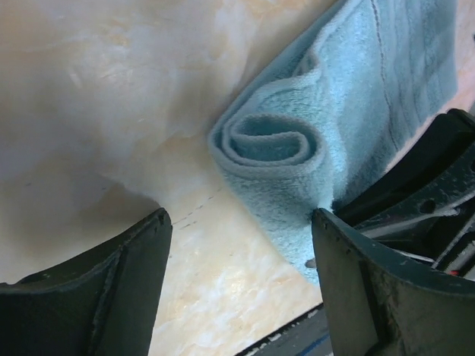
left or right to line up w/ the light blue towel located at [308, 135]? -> Right
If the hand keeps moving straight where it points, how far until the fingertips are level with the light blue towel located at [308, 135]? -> Around 2.6 cm
